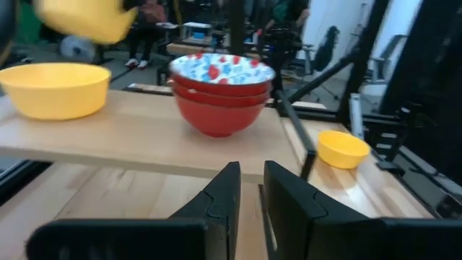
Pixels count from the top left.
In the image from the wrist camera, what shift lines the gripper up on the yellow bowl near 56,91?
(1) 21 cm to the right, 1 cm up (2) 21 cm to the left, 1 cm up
(2)
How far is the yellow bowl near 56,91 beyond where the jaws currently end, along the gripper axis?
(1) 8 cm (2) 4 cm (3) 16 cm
(3)
